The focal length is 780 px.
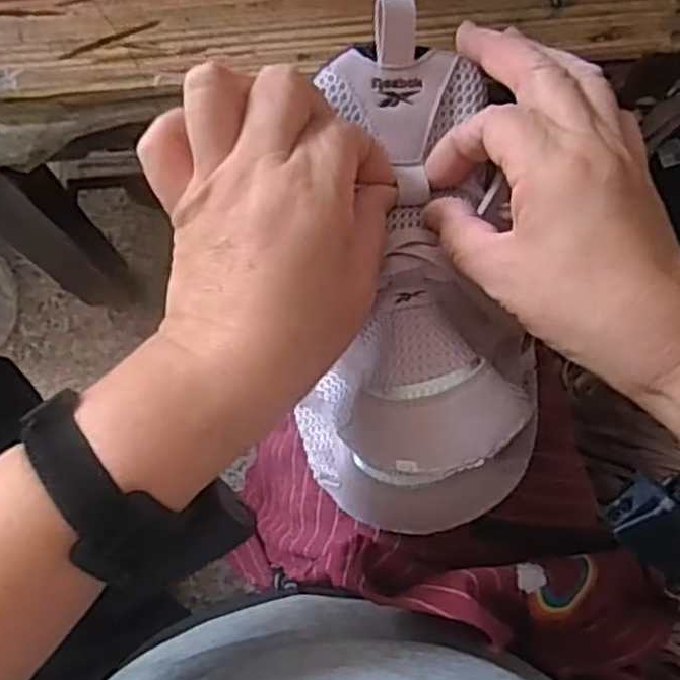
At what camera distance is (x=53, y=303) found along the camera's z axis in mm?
843

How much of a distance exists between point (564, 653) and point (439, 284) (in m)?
0.20

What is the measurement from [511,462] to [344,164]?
16.9cm

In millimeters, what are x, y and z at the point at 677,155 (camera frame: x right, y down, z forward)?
(342, -183, 786)

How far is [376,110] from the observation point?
1.138 ft

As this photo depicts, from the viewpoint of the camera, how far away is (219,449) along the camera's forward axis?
0.29 metres

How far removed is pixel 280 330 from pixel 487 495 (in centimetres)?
15.2

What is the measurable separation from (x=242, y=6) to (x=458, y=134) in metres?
0.14

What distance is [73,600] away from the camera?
0.28 m

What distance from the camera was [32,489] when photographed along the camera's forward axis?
0.27m

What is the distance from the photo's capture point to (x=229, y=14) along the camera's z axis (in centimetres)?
40.0

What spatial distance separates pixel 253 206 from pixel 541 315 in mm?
115

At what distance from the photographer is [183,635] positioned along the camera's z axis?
391mm

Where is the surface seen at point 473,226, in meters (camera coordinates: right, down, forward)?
(0.056, -0.045, 0.322)

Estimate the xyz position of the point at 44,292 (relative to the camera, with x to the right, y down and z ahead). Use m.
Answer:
(-0.311, -0.046, 0.843)

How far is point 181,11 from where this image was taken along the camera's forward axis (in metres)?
0.40

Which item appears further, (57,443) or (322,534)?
(322,534)

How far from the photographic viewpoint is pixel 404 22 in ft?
1.11

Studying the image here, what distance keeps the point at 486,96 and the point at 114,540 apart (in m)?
0.24

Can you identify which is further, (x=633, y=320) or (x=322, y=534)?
(x=322, y=534)
